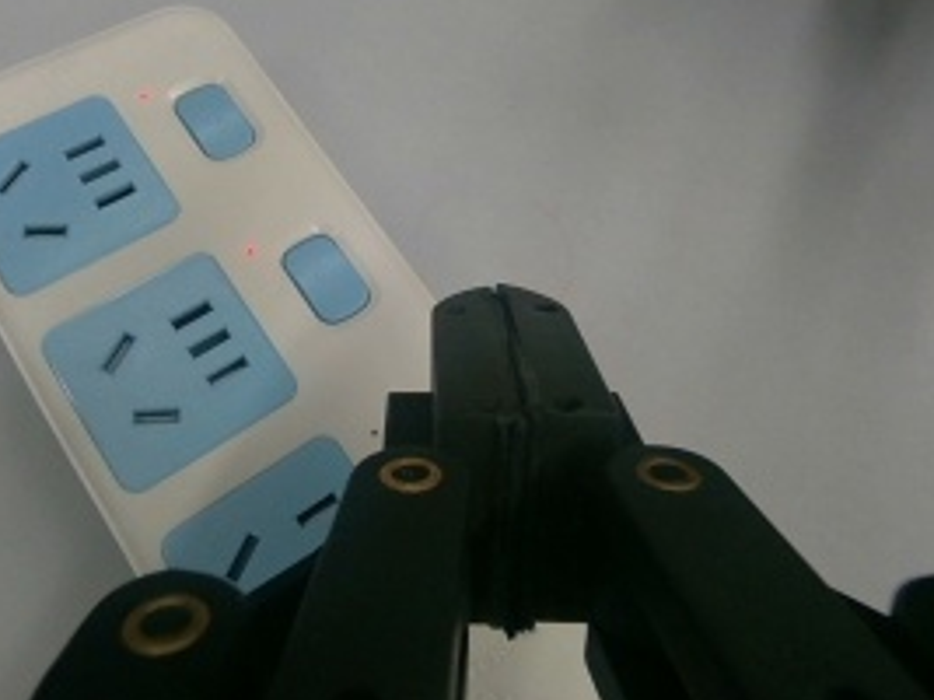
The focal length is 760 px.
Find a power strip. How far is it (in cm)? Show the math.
Location: (204, 295)
Edges: (30, 381), (352, 197)
Span in the image = sqrt((352 - 30)^2 + (381 - 197)^2) = 371 px
Real span: about 6.8 cm
Distance from the camera = focal length * real span / span in the image = 760 * 6.8 / 371 = 13.9 cm
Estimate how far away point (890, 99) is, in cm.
22.7
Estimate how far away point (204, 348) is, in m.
0.14
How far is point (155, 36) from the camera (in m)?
0.16
